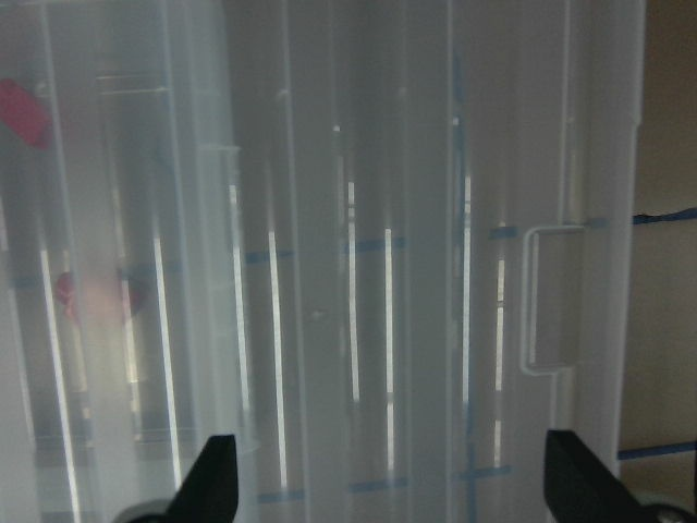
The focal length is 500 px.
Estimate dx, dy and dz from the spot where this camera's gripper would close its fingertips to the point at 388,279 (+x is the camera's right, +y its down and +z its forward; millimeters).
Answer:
(20, -40, 306)

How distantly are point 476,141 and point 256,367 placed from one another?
28.9 centimetres

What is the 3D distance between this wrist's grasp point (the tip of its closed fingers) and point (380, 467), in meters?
0.366

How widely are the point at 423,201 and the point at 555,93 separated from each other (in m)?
0.151

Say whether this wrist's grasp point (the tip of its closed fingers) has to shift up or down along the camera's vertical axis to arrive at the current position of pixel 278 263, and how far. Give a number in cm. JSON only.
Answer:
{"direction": "up", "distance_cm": 5.5}

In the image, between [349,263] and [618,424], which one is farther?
[618,424]

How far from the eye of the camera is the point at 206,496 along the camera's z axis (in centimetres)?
11.5

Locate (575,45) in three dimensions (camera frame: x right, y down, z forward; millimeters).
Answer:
(194, -187, 442)

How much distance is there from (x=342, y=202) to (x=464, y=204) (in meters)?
0.111

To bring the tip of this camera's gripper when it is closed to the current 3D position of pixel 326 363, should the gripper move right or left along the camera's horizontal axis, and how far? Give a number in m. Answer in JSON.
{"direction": "left", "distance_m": 0.038}

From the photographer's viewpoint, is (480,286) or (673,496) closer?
(480,286)

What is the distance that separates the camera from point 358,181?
1.479 feet

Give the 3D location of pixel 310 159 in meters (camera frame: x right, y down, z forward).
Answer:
(-0.039, -0.087, 0.446)

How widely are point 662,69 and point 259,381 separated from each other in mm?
464

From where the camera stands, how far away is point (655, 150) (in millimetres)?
460

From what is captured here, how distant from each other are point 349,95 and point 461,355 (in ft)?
0.858

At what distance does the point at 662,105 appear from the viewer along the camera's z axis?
454mm

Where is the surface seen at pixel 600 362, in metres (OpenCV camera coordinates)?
(0.239, 0.101, 0.489)

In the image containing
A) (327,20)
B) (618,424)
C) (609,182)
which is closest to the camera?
(327,20)

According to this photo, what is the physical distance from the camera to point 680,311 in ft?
1.592

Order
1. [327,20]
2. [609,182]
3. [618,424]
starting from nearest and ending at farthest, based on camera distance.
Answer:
[327,20] < [609,182] < [618,424]

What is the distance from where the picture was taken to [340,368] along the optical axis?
1.563 ft

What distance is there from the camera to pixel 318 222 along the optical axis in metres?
0.455

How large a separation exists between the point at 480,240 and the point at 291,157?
188 mm

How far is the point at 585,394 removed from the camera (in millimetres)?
494

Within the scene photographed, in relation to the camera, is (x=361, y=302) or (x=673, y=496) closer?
(x=361, y=302)

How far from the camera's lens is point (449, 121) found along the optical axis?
1.465ft
